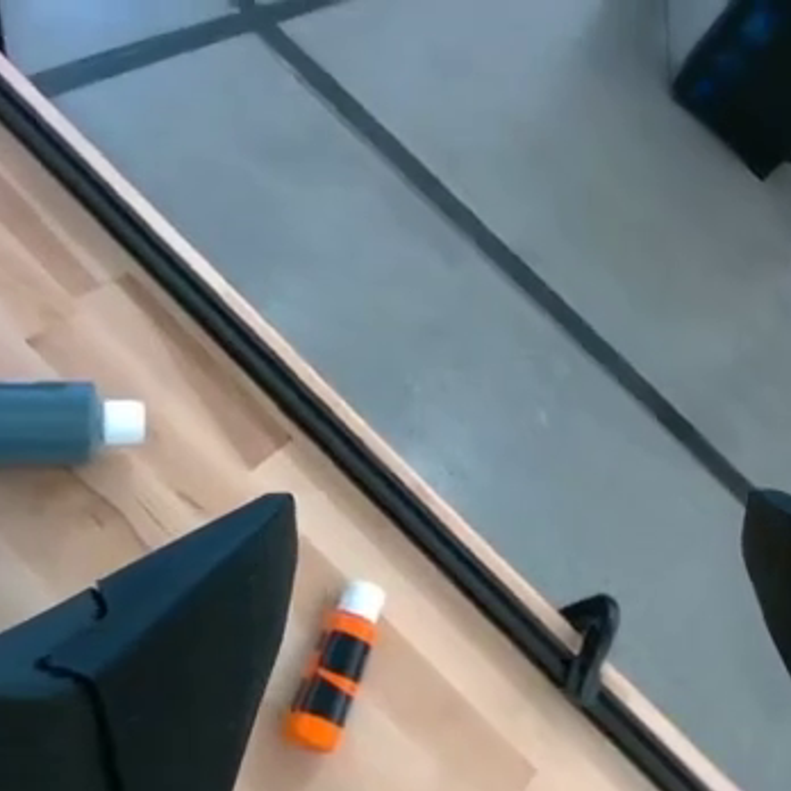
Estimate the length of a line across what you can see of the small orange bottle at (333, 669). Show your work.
Real span ≈ 10.0 cm
Endpoints: (307, 749), (363, 583)
Span in the image = √((363 − 307)² + (749 − 583)²) = 175 px
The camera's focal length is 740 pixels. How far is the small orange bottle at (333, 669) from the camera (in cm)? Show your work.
Distance = focal length × real span ÷ span in the image = 740 × 10.0 ÷ 175 = 42.3 cm
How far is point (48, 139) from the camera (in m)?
0.55
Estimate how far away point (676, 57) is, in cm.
272.5
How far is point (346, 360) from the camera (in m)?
1.58
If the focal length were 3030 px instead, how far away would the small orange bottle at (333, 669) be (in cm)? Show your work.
Distance = focal length × real span ÷ span in the image = 3030 × 10.0 ÷ 175 = 173.1 cm
